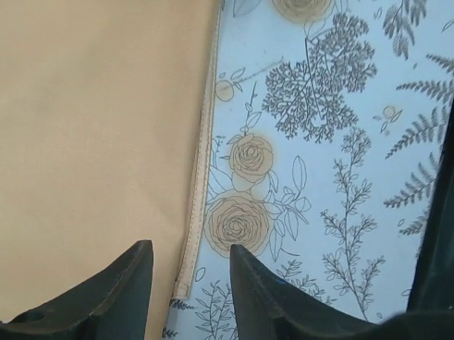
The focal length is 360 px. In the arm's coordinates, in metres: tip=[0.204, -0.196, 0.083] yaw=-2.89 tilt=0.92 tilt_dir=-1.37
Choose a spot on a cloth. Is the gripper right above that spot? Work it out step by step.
Cloth: at (54, 95)
Going straight down, the gripper lands at: (185, 243)
Error right in the image ≈ -0.075 m
Error up in the image ≈ 0.084 m
Image right, in the arm's axes = (cos(yaw), sin(yaw)) = (cos(-2.89), sin(-2.89)) = (-0.969, -0.249)
Image up, in the arm's axes = (-sin(yaw), cos(yaw)) = (0.249, -0.969)
Move = error right × image right + error up × image up = -0.075 × (-0.969, -0.249) + 0.084 × (0.249, -0.969) = (0.094, -0.063) m
Target = tip + move = (0.204, -0.196) + (0.094, -0.063) = (0.298, -0.259) m
Length of the move = √(0.094² + (-0.063)²) = 0.113 m
Lined up (within 0.02 m)? 0.113 ≥ 0.02, so no
